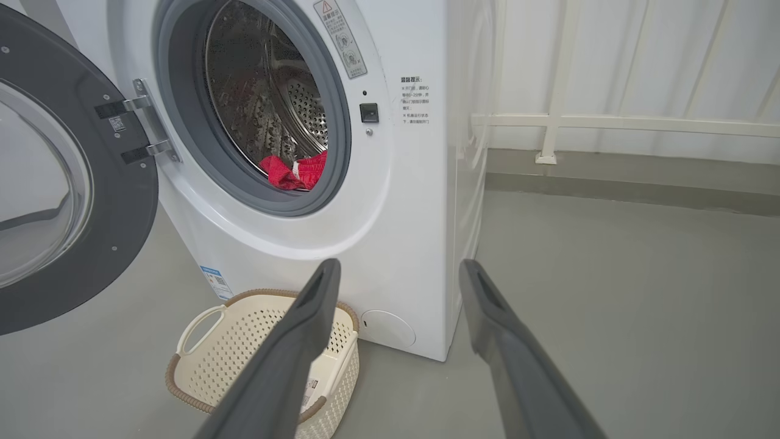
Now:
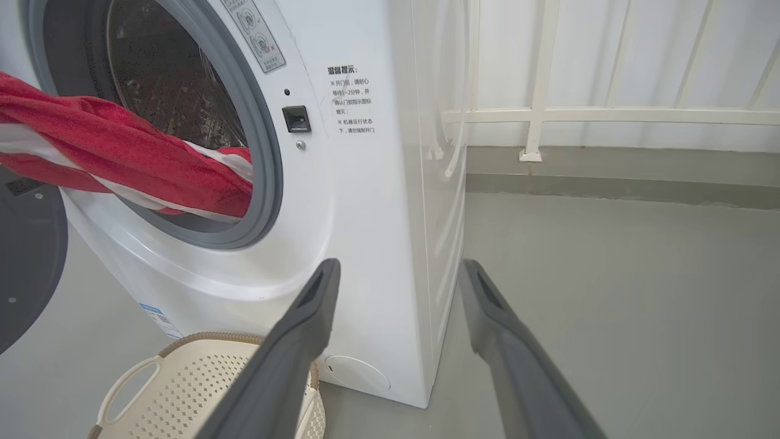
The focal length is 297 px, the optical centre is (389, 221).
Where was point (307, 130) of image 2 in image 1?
[376, 121]
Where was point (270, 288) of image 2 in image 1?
[320, 250]
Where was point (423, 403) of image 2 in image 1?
[442, 357]
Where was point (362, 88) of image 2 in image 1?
[423, 92]
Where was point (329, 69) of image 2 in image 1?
[402, 79]
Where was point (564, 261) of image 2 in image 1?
[572, 253]
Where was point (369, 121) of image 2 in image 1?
[426, 115]
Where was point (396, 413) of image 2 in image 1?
[418, 365]
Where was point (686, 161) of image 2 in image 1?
[694, 170]
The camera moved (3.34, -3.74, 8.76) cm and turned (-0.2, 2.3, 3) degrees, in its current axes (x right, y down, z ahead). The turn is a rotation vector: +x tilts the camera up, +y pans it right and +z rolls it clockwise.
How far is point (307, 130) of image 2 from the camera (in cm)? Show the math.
Match in image 1: (376, 121)
Lens distortion: small
Corrected for the turn = (376, 121) rotated by (0.2, -2.3, -3) degrees = (359, 121)
Disparity in x = 359 - 307 = 52 px
Pixels from centre = 359 - 389 = -30 px
Depth = (focal length * move right - pixels from centre * move ahead) / disparity = (297 * 3.34 - (-30) * 8.76) / 52 = (991.98 - (-262.8)) / 52 = 1254.78 / 52 = 24.1 cm
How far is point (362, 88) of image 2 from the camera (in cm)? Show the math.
Match in image 1: (423, 92)
Lens distortion: small
Corrected for the turn = (423, 92) rotated by (0.2, -2.3, -3) degrees = (404, 90)
Disparity in x = 404 - 362 = 42 px
Pixels from centre = 404 - 389 = 15 px
Depth = (focal length * move right - pixels from centre * move ahead) / disparity = (297 * 3.34 - 15 * 8.76) / 42 = (991.98 - 131.4) / 42 = 860.58 / 42 = 20.5 cm
